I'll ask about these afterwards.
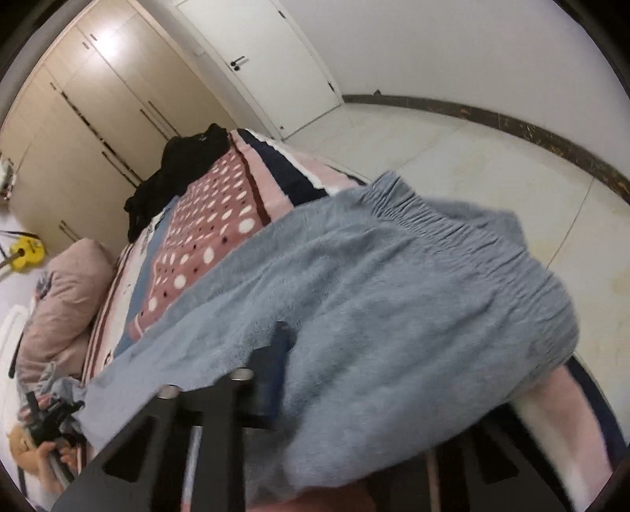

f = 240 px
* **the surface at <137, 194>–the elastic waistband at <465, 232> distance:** 44 in.
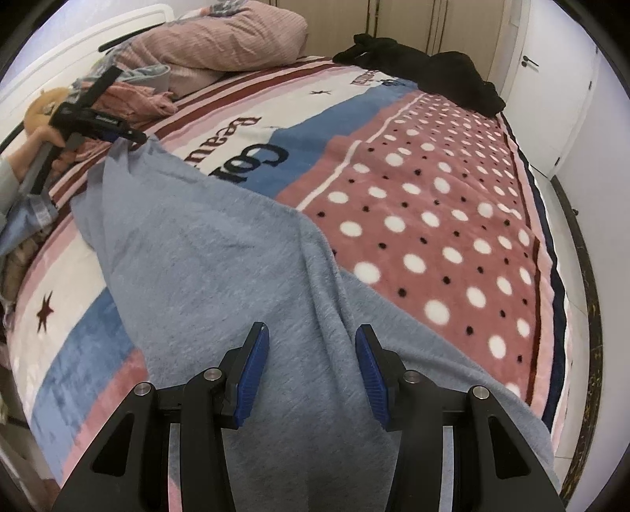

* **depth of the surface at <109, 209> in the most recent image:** 8 in.
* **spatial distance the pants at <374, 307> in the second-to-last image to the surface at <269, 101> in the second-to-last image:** 98 in.
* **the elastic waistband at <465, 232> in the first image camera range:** 4 in.
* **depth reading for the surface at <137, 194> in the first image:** 32 in.
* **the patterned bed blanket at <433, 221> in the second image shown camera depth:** 8 in.
